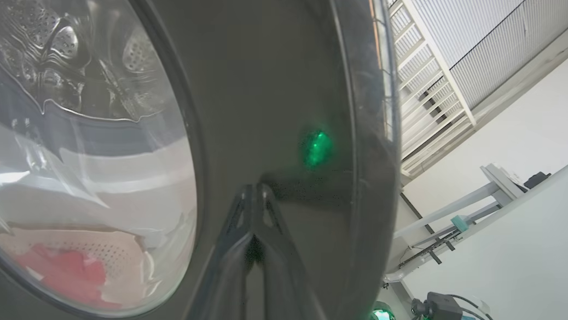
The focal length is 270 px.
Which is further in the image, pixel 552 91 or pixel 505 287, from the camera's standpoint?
pixel 552 91

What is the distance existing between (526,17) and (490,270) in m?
1.66

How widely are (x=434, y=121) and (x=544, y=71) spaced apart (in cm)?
84.6

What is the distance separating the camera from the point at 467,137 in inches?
91.77

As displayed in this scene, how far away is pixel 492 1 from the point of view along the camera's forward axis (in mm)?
1556

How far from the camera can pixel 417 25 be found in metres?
1.50

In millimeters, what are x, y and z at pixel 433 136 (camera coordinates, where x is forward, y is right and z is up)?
(2377, 1292, 206)

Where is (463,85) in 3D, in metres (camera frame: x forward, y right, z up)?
(2.057, 1.345, 0.557)

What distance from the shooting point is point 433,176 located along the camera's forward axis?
2.46 m

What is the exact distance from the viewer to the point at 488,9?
1.59 meters

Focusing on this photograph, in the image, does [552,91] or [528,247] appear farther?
[552,91]

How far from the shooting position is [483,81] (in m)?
2.11

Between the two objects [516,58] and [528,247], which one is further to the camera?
[516,58]

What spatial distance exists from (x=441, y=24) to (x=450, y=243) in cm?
121.8

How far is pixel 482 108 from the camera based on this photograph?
2.29 m

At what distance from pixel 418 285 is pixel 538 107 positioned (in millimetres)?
1729

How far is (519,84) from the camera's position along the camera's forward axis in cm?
214.4
